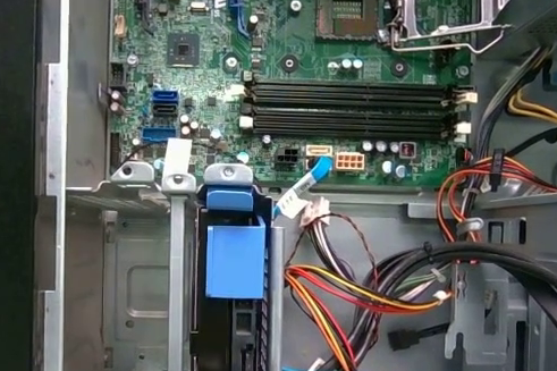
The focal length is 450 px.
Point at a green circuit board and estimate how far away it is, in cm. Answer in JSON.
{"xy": [204, 76], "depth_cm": 30.0}
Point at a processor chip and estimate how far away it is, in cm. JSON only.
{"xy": [345, 0], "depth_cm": 30.1}
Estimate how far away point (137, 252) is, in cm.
31.6
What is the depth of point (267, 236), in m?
0.171
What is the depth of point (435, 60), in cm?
30.4
